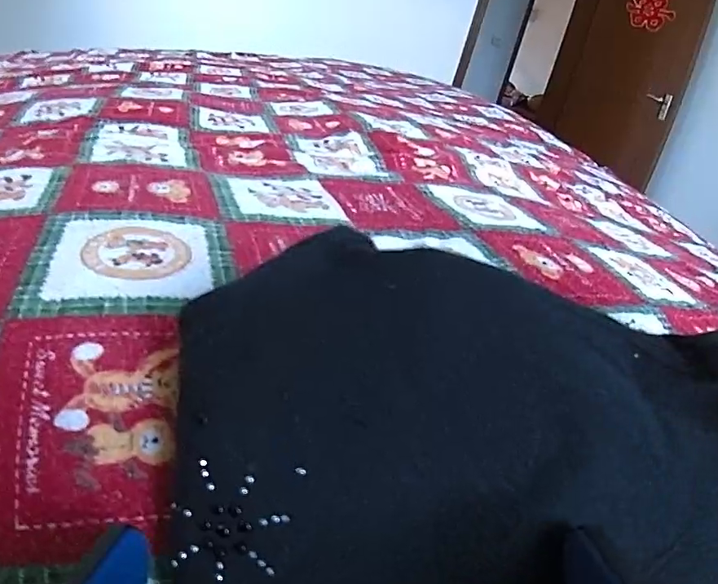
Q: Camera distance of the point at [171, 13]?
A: 186 cm
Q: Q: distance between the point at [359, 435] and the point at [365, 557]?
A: 3 cm
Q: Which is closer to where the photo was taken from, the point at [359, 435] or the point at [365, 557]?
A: the point at [365, 557]
